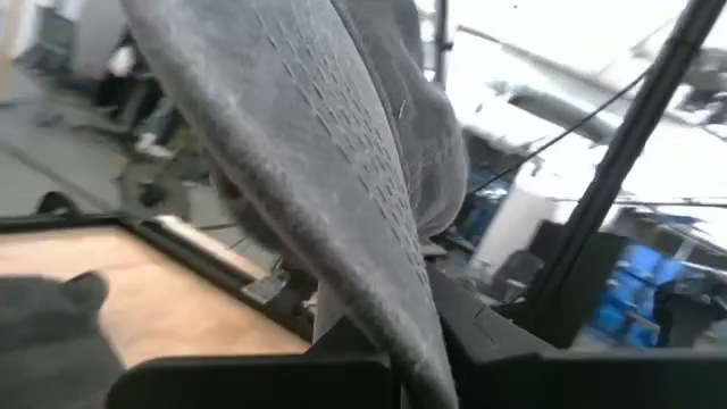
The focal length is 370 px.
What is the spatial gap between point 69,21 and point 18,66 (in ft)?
2.40

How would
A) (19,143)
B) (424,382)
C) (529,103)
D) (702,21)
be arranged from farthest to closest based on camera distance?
(529,103), (19,143), (702,21), (424,382)

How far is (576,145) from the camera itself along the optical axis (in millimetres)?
4135

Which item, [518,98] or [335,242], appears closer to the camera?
[335,242]

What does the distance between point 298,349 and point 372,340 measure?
61.2cm

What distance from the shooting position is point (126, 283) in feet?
1.82

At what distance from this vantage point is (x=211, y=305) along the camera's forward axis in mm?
618

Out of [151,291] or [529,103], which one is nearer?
[151,291]

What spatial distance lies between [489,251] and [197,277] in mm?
4173

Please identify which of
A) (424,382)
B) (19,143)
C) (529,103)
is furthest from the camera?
(529,103)

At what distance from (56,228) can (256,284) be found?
0.34 metres

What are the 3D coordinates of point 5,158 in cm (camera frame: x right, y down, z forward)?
(-276.7, -38.0, 278.7)

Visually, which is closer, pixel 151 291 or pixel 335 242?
pixel 335 242

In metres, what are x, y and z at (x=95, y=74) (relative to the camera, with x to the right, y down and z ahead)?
(-3.124, -1.544, 4.196)

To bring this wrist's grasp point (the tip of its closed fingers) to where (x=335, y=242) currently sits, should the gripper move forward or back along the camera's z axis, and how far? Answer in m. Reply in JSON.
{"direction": "back", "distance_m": 0.046}

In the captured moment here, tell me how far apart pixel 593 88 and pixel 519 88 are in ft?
2.34

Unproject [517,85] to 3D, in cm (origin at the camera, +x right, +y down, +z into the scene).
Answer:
(161.5, -131.0, 391.4)

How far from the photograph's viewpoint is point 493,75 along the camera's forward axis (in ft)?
12.94

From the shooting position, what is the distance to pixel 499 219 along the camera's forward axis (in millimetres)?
4402

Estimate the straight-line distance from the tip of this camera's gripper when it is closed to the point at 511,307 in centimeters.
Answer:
55.7

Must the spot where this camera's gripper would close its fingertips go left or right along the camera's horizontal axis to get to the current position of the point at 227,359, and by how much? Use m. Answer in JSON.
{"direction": "left", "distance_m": 0.024}

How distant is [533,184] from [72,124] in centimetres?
542.2

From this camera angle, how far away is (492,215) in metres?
4.42

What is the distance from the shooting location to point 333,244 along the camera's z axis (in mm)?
63

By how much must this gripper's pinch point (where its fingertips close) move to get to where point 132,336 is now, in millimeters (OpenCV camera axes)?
(-305, 143, 349)

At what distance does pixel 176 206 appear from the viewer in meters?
2.62

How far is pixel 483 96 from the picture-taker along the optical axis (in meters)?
4.06
